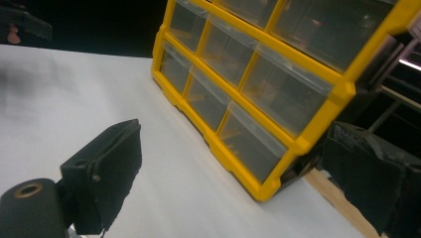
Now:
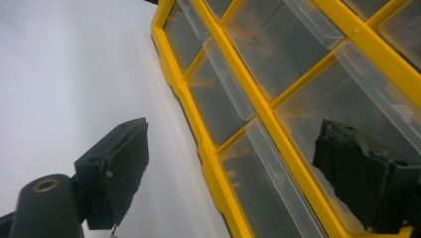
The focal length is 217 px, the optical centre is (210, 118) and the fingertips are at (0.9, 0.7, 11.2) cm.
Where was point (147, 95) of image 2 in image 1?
[161, 114]
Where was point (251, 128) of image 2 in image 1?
[231, 108]
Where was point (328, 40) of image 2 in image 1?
[250, 44]
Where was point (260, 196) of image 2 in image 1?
[253, 153]
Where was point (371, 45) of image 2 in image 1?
[269, 40]
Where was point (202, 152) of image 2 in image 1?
[207, 137]
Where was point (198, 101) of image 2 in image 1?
[196, 109]
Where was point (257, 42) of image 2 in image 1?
[224, 60]
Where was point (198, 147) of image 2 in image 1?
[203, 136]
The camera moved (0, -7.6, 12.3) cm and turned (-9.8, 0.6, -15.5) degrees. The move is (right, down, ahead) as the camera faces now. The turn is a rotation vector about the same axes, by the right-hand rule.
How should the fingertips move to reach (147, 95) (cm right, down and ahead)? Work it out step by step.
Match in image 1: (161, 114)
Lens distortion: small
Corrected for the turn = (161, 114) rotated by (9.8, -0.6, 15.5) degrees = (165, 63)
Shift in y = 63 − 95 = -32 px
Pixels from centre = 63 − 118 = -55 px
Depth = (focal length × move down − pixels from centre × move ahead) / shift = (217 × (-7.6) − (-55) × 12.3) / (-32) = (-1649.2 − (-676.5)) / (-32) = -972.7 / (-32) = 30.4 cm
Right of the camera = (x − centre x) × depth / focal length = (147 − 210) × 30.4 / 217 = -8.8 cm
Down from the camera = (y − centre y) × depth / focal length = (95 − 118) × 30.4 / 217 = -3.2 cm
Offset = (right, down, depth) − fingertips = (-8.8, -3.2, 30.4) − (0.9, 0.7, 11.2) = (-9.7, -3.9, 19.2) cm
Between the fingers? no
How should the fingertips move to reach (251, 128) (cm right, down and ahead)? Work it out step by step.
Match in image 1: (231, 108)
Lens distortion: small
Corrected for the turn = (231, 108) rotated by (9.8, -0.6, 15.5) degrees = (236, 76)
Shift in y = 76 − 128 = -52 px
Pixels from centre = 76 − 118 = -42 px
Depth = (focal length × move down − pixels from centre × move ahead) / shift = (217 × (-7.6) − (-42) × 12.3) / (-52) = (-1649.2 − (-516.6)) / (-52) = -1132.6 / (-52) = 21.8 cm
Right of the camera = (x − centre x) × depth / focal length = (251 − 210) × 21.8 / 217 = 4.1 cm
Down from the camera = (y − centre y) × depth / focal length = (128 − 118) × 21.8 / 217 = 1.0 cm
Offset = (right, down, depth) − fingertips = (4.1, 1.0, 21.8) − (0.9, 0.7, 11.2) = (3.2, 0.3, 10.6) cm
Between the fingers? no
